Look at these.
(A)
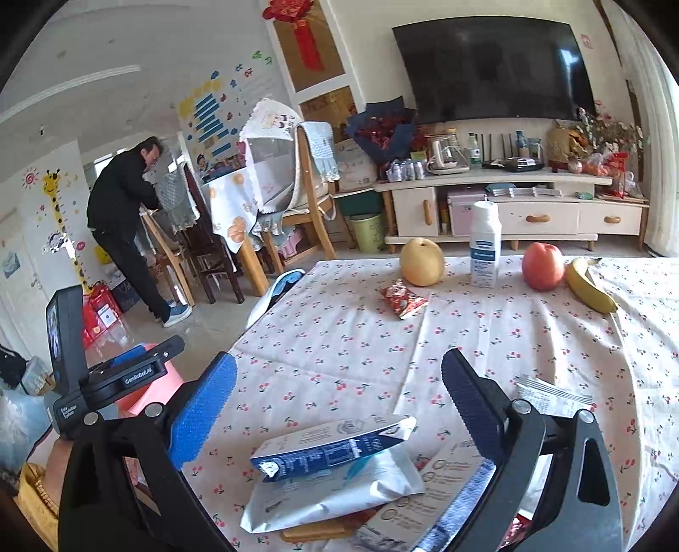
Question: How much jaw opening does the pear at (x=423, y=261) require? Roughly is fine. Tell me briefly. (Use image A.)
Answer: Just about 8 centimeters.

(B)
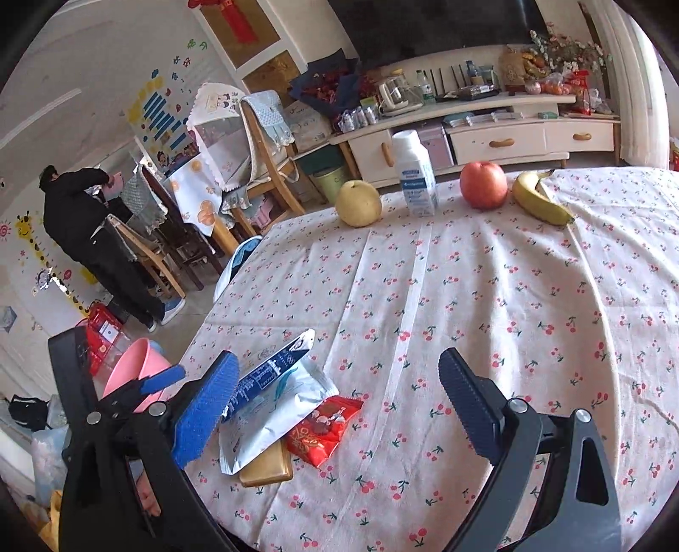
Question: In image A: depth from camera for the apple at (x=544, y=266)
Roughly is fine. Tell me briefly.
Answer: That's 31 centimeters.

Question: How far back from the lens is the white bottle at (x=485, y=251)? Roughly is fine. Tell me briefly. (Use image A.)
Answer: Maybe 35 centimeters.

